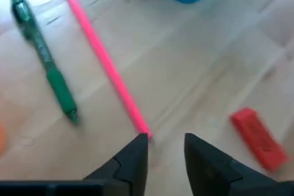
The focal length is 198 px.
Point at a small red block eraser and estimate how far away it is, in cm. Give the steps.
Location: (258, 138)
Edge pixels: (238, 110), (280, 168)
Apparent span = √((280 - 238)² + (168 - 110)²) = 72 px
True span ≈ 5.5 cm
Depth = focal length × true span / apparent span = 198 × 5.5 / 72 = 15.1 cm
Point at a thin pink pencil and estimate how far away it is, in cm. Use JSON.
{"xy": [108, 66], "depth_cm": 16.3}
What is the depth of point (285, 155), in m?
0.16
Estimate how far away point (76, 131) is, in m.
0.14
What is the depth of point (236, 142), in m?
0.16
